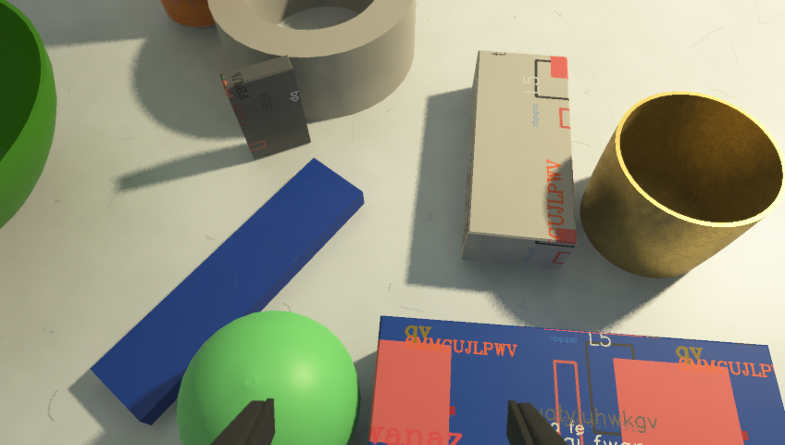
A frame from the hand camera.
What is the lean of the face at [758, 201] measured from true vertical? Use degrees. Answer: 0
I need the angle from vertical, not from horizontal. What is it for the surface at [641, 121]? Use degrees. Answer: 1
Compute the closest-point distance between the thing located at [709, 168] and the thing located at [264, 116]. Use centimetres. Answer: 15
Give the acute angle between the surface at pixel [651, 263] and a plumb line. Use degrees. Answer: 3
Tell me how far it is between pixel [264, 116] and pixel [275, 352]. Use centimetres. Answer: 13
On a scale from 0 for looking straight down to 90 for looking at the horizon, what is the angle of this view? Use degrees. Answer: 28
